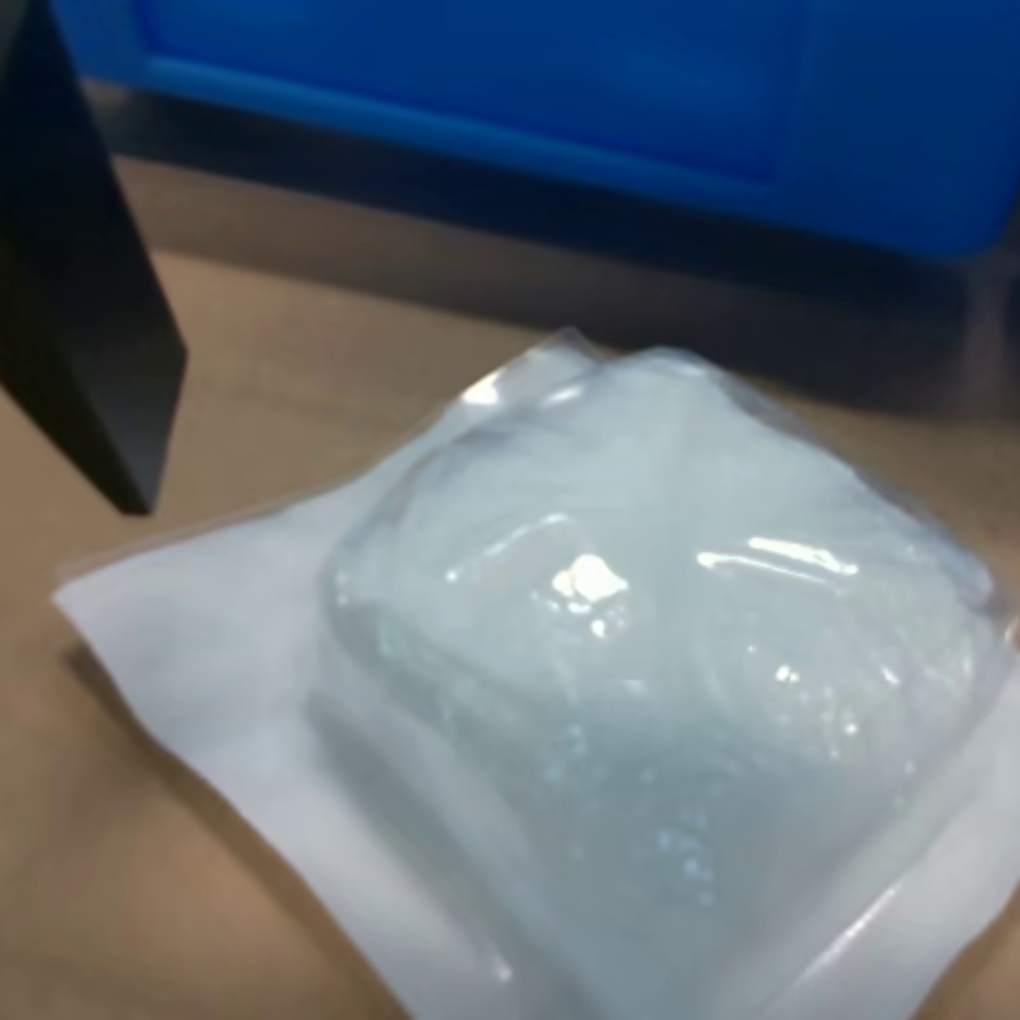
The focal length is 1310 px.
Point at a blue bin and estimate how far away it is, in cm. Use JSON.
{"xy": [880, 122], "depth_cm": 16.0}
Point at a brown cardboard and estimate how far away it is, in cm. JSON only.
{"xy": [81, 882], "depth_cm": 12.1}
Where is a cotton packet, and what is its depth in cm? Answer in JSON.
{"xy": [619, 710], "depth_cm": 10.5}
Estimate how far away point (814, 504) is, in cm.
12.1
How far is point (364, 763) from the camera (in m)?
0.119
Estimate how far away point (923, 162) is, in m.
0.163
